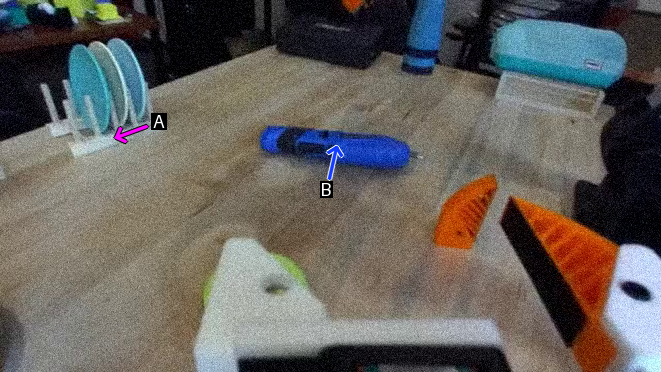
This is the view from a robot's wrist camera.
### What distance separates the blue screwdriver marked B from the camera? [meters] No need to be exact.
0.50 m

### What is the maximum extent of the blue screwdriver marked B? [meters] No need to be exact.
0.23 m

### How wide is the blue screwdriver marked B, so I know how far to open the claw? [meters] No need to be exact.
0.04 m

